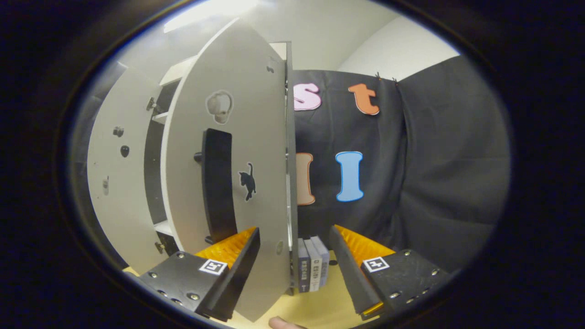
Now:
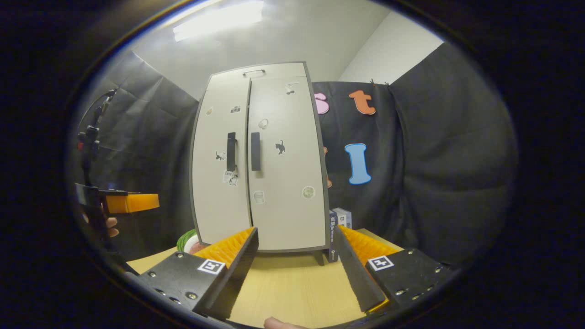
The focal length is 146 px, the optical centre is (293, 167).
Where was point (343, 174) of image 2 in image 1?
[330, 189]
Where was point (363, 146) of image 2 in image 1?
[358, 155]
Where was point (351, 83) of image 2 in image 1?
[352, 75]
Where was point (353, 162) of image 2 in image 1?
[344, 175]
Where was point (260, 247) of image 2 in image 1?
hidden
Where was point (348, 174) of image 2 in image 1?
[337, 189]
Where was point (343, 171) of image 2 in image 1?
[330, 185]
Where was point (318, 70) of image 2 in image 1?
[313, 57]
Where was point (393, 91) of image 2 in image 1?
[402, 89]
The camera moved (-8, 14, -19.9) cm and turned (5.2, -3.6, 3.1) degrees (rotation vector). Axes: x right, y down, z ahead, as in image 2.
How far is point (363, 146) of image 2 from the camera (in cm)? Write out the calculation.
Same point in image 1: (358, 155)
Lens distortion: too large to triangulate
Depth by eye ≈ 96.1 cm
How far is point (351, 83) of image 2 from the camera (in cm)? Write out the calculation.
Same point in image 1: (352, 75)
Lens distortion: too large to triangulate
Depth by eye ≈ 105.2 cm
